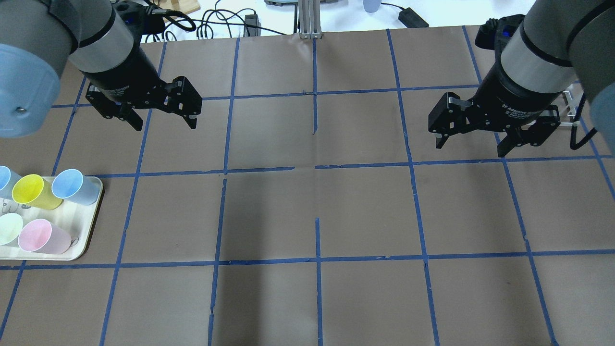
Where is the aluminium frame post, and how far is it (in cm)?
(309, 10), 97.0 cm
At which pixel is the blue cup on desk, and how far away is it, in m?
(370, 6), 1.188 m
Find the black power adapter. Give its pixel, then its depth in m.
(252, 27), 1.186 m
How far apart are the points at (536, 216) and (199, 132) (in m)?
0.892
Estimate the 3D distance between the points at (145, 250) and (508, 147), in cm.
79.1
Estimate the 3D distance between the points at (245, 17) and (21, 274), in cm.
101.7
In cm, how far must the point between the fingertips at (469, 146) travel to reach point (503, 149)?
4.6
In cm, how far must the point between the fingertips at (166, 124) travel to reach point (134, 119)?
4.8
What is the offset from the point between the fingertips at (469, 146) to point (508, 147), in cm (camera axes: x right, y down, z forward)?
4.0, 0.4, -3.4
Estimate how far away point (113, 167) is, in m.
0.913
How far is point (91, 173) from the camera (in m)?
0.909
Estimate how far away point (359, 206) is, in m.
0.833
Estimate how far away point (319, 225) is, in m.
0.819
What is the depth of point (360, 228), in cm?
80.7
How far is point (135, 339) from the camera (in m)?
0.736
